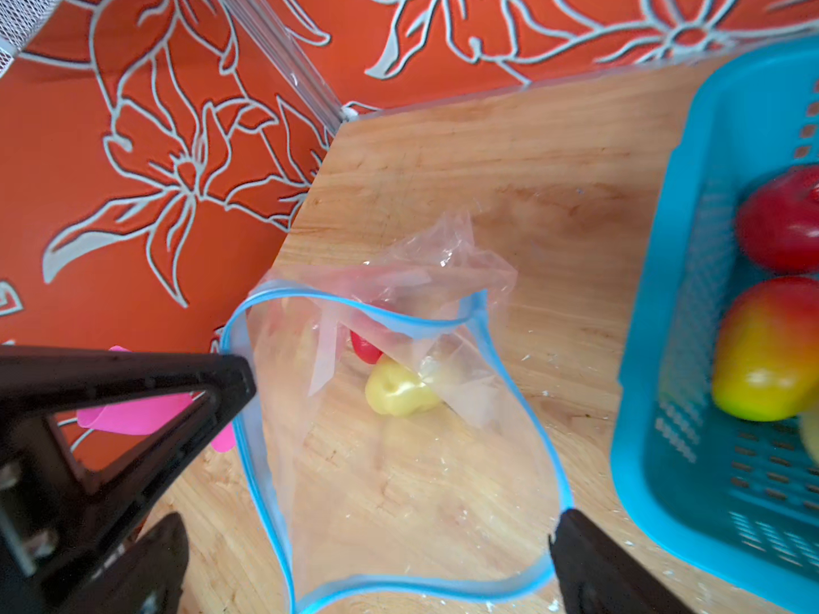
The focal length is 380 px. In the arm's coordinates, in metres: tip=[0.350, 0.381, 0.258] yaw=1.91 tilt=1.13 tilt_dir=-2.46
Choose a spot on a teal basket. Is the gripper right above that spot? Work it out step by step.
Teal basket: at (723, 490)
Where the gripper would land: (572, 550)
Gap right in the image ≈ 0.093 m
Gap up in the image ≈ 0.027 m
Image right, in the arm's axes = (cos(yaw), sin(yaw)) = (cos(1.91), sin(1.91)) = (-0.333, 0.943)
Image up, in the arm's axes = (-sin(yaw), cos(yaw)) = (-0.943, -0.333)
Move = gap right × image right + gap up × image up = 0.093 × (-0.333, 0.943) + 0.027 × (-0.943, -0.333) = (-0.056, 0.079) m
Goal = tip + move = (0.350, 0.381) + (-0.056, 0.079) = (0.294, 0.460) m
Length of the move = √((-0.056)² + 0.079²) = 0.097 m
Lined up (within 0.02 m)? 0.097 ≥ 0.02, so no
